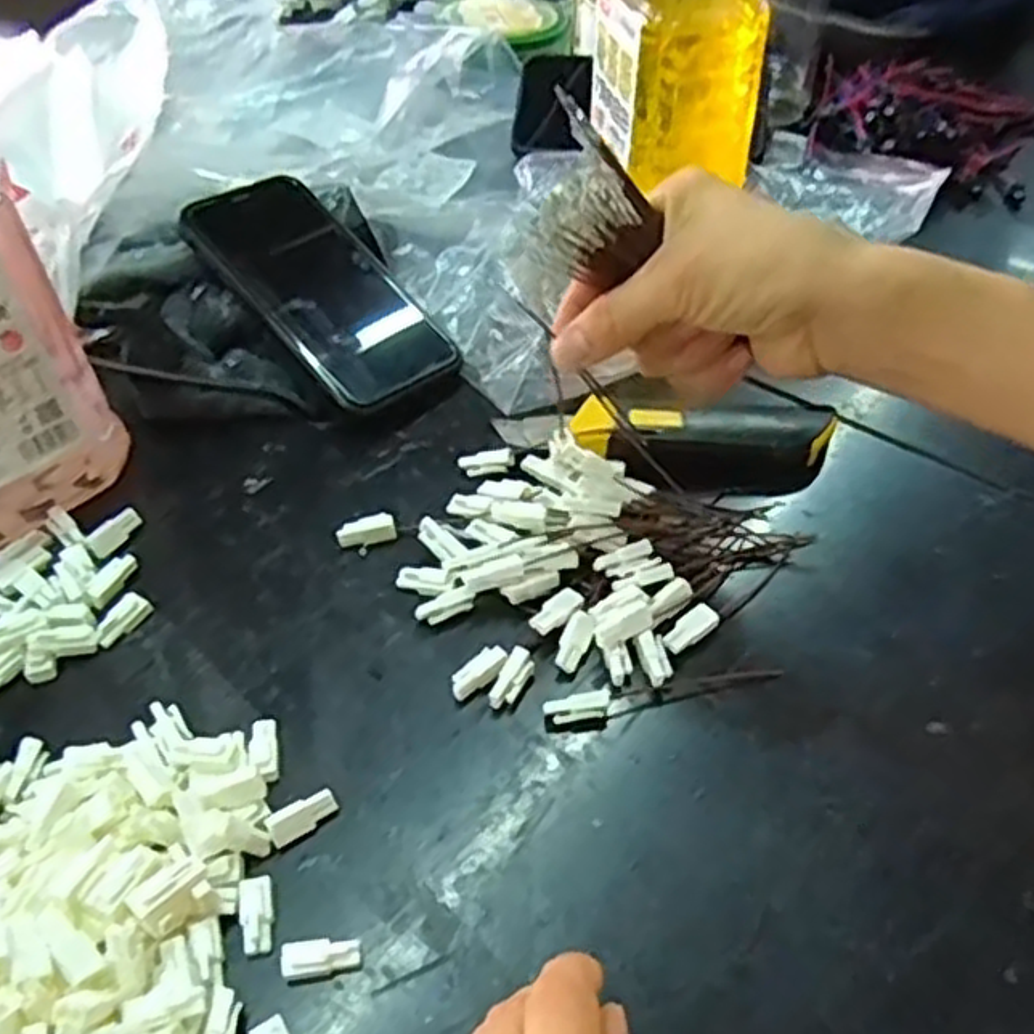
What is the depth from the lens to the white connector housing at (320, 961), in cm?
32.5
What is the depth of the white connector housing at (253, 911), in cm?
33.3
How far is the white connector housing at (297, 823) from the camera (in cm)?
35.5
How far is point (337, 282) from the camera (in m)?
0.496
